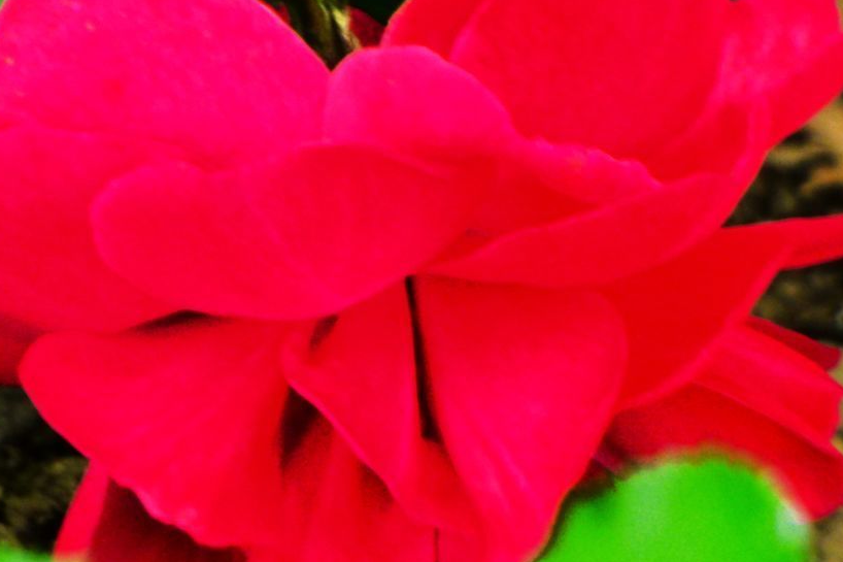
Please tell me the depth of the flower petal seen at (279,229) as seen from the camera. -> 13.7 centimeters
Taking depth into account, what's the distance between the red rose flower seen at (381,263) and the flower petal seen at (279,229)? -> 0.9 centimeters
